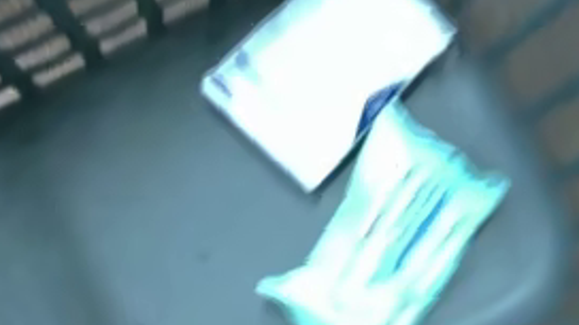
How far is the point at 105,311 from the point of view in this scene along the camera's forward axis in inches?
13.99

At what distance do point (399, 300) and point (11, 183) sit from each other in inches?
8.11

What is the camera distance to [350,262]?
13.19 inches

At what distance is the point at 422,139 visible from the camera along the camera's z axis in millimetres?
353

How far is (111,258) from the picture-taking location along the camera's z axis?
1.177ft

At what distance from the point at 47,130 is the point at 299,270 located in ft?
0.492

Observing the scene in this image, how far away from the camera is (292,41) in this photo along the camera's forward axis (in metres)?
0.355

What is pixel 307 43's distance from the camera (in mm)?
354

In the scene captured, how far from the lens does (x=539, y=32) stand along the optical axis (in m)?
0.306

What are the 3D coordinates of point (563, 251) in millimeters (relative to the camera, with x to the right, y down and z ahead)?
(141, 46, 349)

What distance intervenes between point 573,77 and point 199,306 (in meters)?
0.212

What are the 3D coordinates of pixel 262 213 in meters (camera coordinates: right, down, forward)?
(-0.013, 0.027, 0.360)

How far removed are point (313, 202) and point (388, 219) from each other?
0.141 ft

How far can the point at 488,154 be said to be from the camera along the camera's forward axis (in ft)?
1.191

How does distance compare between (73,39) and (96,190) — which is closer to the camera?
(73,39)
